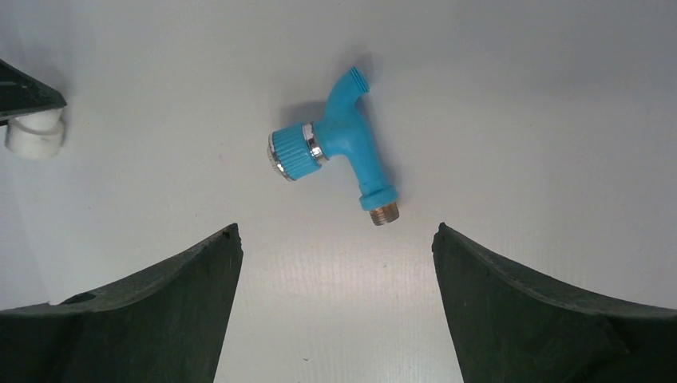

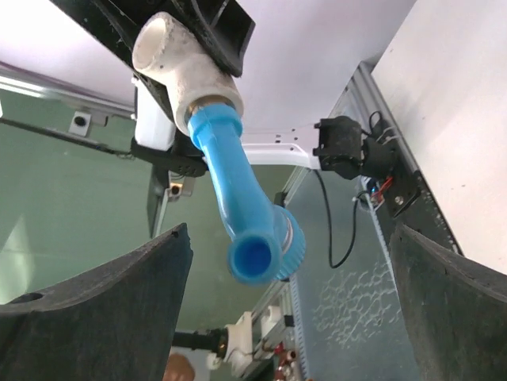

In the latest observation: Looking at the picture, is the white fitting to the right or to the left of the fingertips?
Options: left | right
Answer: left
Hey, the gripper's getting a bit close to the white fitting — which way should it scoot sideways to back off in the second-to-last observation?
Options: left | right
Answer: right
